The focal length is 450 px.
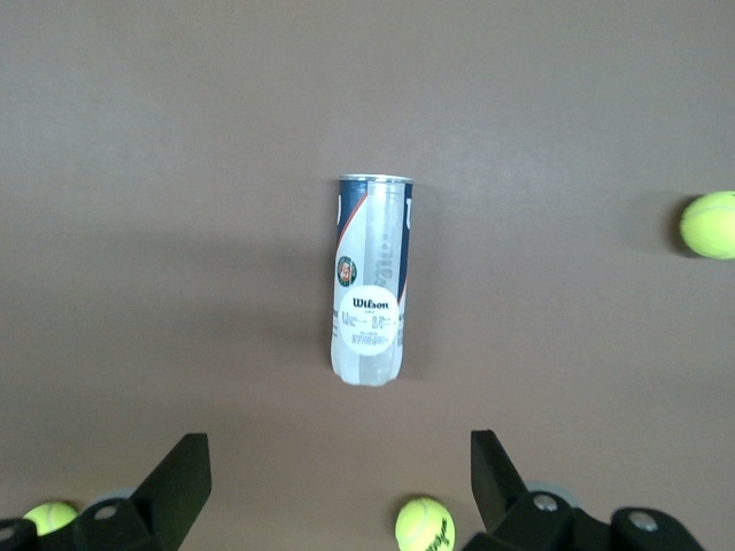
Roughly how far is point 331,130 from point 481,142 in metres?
0.160

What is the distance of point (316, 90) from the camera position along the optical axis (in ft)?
1.543

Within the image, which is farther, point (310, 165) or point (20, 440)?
point (20, 440)

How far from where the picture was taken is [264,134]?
0.481 metres

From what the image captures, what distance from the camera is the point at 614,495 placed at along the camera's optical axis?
51.7cm

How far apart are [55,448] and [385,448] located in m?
0.416

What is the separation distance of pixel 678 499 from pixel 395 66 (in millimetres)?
585

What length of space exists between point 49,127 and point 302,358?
1.265 ft

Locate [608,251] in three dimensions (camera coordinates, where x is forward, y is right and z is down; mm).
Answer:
(475, 256, -27)

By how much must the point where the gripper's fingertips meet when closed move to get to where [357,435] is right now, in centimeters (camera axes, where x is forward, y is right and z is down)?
(36.3, -0.4, 12.8)

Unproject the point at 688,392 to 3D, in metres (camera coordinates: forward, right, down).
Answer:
(0.492, 0.356, 0.128)

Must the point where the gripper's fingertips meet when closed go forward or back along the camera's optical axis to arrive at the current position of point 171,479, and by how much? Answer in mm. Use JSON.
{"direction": "back", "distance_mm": 43}

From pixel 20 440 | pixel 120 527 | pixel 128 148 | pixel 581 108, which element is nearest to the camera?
pixel 120 527

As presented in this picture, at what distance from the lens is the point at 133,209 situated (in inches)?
19.79

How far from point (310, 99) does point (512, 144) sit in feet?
0.718

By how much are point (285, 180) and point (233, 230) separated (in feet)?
0.266

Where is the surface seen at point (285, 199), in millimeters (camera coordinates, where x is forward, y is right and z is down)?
(490, -93, -86)

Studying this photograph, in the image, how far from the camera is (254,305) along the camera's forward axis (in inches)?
20.12

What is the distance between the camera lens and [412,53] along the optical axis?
458 millimetres

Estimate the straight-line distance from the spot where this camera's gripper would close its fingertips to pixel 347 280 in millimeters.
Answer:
275

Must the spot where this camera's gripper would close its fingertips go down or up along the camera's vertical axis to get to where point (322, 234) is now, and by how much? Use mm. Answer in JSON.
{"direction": "up", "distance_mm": 107}

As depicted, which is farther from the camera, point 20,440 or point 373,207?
point 20,440

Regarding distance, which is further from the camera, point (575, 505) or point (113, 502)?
point (575, 505)

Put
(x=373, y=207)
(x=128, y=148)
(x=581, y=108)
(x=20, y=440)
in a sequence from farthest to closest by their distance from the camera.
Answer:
1. (x=20, y=440)
2. (x=128, y=148)
3. (x=581, y=108)
4. (x=373, y=207)

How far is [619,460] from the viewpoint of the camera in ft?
1.673

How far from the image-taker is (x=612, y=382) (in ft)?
1.629

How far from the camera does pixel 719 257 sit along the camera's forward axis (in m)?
0.433
